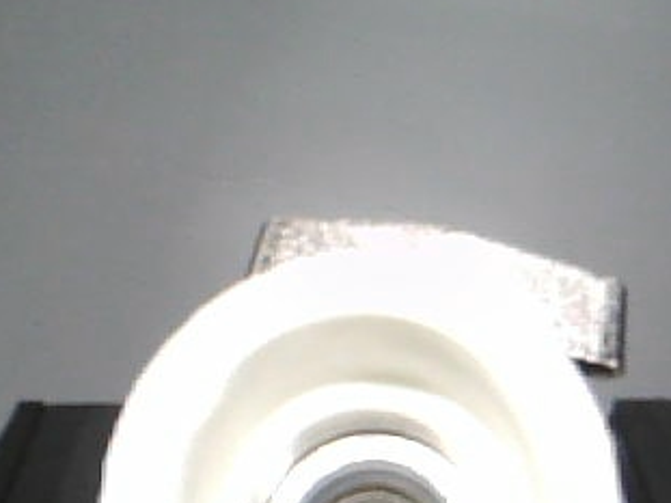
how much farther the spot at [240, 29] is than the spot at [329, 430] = 1.42 meters
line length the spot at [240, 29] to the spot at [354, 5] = 0.18 meters
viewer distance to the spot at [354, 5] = 1.64 meters
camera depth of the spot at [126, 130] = 1.50 meters
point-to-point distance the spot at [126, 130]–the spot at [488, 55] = 0.55 meters
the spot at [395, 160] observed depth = 1.49 meters
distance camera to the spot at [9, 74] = 1.55 meters
